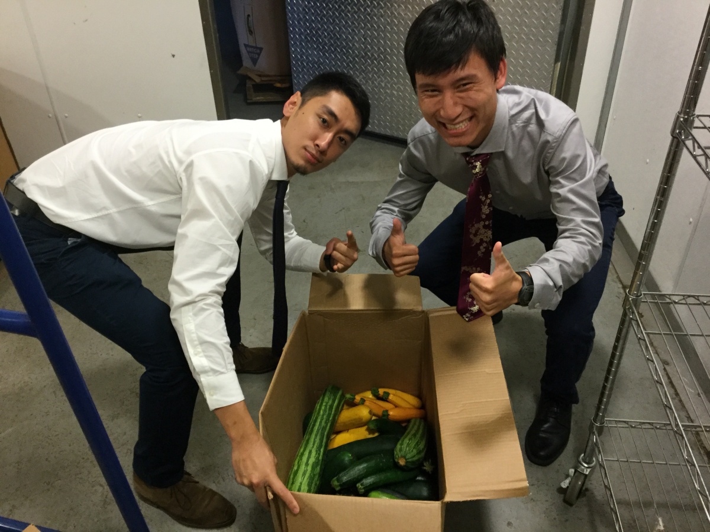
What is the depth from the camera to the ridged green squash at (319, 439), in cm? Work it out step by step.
Opposite edges: (332, 385), (300, 492)
Actual size across the view ~ 28.2 cm
Size in pixels = sqrt((332 - 300)**2 + (492 - 385)**2) = 112 px
Focal length ~ 530 px
Distance = focal length * actual size / size in pixels = 530 * 28.2 / 112 = 133.4 cm
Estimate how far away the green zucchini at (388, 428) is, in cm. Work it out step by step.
Opposite edges: (367, 422), (404, 432)
Actual size across the view ~ 10.4 cm
Size in pixels = sqrt((404 - 367)**2 + (432 - 422)**2) = 38 px
Distance = focal length * actual size / size in pixels = 530 * 10.4 / 38 = 145.1 cm
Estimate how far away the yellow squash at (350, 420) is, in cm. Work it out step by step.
Opposite edges: (334, 425), (372, 416)
Actual size across the view ~ 10.9 cm
Size in pixels = sqrt((372 - 334)**2 + (425 - 416)**2) = 39 px
Distance = focal length * actual size / size in pixels = 530 * 10.9 / 39 = 148.1 cm
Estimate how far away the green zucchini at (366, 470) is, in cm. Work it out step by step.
Opposite edges: (330, 484), (393, 456)
Actual size across the view ~ 16.8 cm
Size in pixels = sqrt((393 - 330)**2 + (484 - 456)**2) = 69 px
Distance = focal length * actual size / size in pixels = 530 * 16.8 / 69 = 129.0 cm
